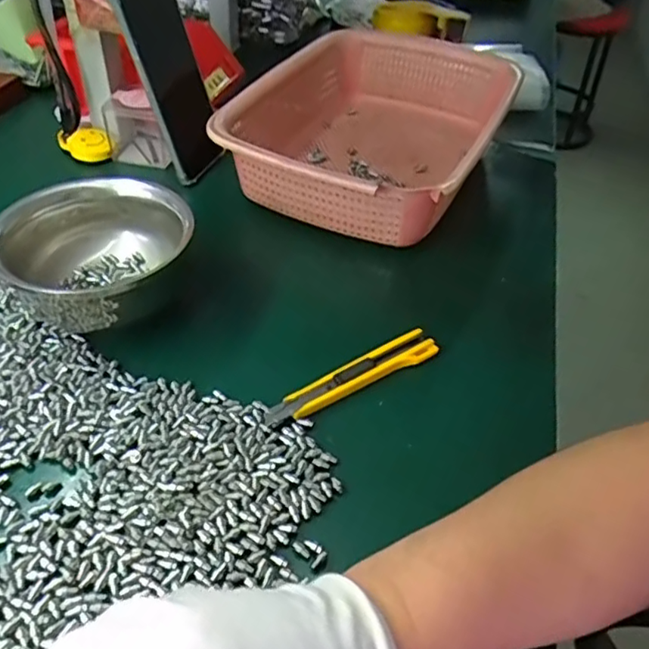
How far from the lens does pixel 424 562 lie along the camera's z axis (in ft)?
0.766

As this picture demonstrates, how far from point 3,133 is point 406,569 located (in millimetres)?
586

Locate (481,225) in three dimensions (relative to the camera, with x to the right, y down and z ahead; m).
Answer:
(0.152, -0.097, 0.573)

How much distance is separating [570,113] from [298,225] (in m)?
2.338

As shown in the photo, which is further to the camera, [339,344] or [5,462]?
[339,344]

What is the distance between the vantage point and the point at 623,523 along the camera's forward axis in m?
0.263

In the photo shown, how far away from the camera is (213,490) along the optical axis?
31.9 cm

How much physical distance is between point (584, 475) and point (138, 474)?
0.759ft

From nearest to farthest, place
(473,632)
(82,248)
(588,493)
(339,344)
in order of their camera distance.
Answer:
1. (473,632)
2. (588,493)
3. (82,248)
4. (339,344)

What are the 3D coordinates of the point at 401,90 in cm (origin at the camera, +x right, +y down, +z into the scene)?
(8.4, -25.5, 64.3)

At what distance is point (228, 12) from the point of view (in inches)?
30.07

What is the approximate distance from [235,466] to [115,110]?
0.382 metres

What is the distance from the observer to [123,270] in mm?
433

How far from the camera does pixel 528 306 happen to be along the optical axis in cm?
46.9

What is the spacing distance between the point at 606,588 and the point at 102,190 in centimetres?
37.5

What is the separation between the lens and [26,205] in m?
0.378

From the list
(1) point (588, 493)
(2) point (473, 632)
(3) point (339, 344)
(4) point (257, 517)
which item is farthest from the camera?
(3) point (339, 344)

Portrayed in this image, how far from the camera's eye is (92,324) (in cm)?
37.1

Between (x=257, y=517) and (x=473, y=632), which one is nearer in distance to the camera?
(x=473, y=632)

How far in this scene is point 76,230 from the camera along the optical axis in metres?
0.405

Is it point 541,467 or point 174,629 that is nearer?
point 174,629

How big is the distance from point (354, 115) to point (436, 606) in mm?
528

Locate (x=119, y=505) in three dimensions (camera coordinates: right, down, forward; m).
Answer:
(-0.108, 0.095, 0.311)
